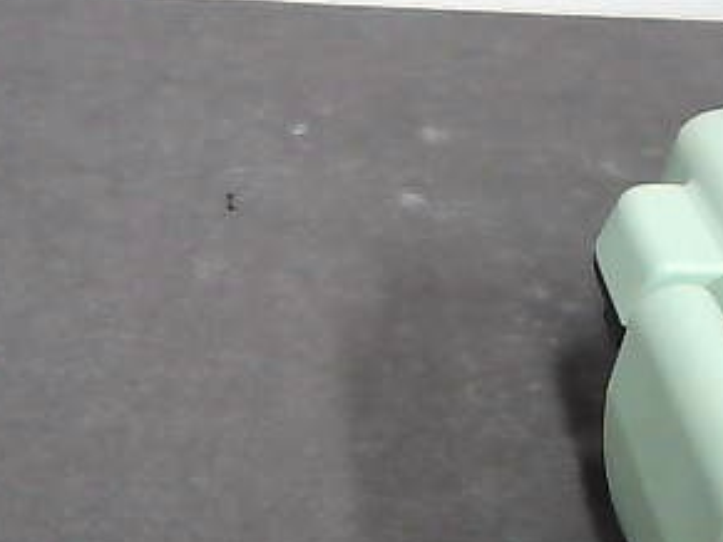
(1) As seen in the photo, which lies farther from the camera: the spot at (319, 177) or the spot at (28, 264)?
Solution: spot at (319, 177)
(2) Which is nearer to us in this shot, the spot at (140, 533) or the spot at (428, 274)?
Solution: spot at (140, 533)
(3) What is the distance between the camera and the spot at (269, 428)? Report lengths in metres. Number only.
Solution: 0.335
(4) Quick one: depth of the spot at (604, 473)? Report lengths in metres. Number only.
Solution: 0.331
